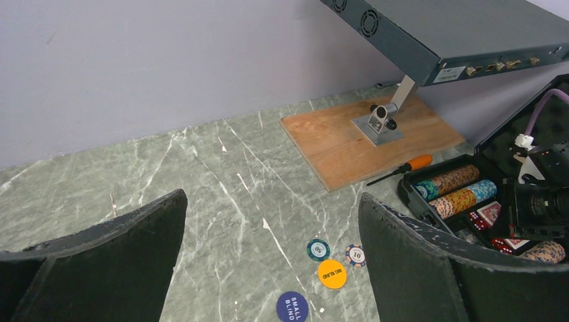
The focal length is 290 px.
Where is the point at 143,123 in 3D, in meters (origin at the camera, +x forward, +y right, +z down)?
(0.577, -0.280, -0.080)

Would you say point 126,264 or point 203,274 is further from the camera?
point 203,274

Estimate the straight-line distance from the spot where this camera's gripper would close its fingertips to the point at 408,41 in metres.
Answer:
0.326

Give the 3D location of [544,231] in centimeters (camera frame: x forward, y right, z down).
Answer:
(45.0, 40.9, 10.7)

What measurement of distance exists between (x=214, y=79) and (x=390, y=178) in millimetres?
427

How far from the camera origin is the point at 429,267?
7.5cm

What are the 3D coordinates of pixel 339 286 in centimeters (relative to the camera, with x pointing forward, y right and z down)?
(45.5, 8.7, 19.6)

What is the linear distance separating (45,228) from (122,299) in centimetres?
48.0

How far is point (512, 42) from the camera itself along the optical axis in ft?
1.387

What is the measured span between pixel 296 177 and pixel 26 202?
46.4cm

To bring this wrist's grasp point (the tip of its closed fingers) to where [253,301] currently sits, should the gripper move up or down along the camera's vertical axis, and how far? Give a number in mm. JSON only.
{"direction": "down", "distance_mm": 186}

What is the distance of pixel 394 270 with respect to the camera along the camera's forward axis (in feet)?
0.324

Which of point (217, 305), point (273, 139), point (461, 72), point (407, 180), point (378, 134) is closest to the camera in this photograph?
point (461, 72)

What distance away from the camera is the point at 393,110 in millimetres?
666

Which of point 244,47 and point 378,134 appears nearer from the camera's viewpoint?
point 244,47

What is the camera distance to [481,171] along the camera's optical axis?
24.77 inches

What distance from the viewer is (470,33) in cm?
41.0

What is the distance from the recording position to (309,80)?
72.4 centimetres

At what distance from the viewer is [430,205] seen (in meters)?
0.544

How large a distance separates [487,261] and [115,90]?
577 millimetres

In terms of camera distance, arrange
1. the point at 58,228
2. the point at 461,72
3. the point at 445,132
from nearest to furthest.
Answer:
the point at 461,72
the point at 58,228
the point at 445,132

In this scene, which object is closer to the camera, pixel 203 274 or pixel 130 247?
pixel 130 247

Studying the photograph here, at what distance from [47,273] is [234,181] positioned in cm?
50.1

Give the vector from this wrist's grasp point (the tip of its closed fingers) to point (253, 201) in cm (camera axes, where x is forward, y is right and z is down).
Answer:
(38.8, -4.9, 5.4)

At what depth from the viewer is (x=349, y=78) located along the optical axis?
2.611 feet

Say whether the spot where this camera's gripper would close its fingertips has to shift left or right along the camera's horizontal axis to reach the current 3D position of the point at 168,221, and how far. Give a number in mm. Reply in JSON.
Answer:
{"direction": "left", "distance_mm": 43}

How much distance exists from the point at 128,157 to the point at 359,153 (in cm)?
48.2
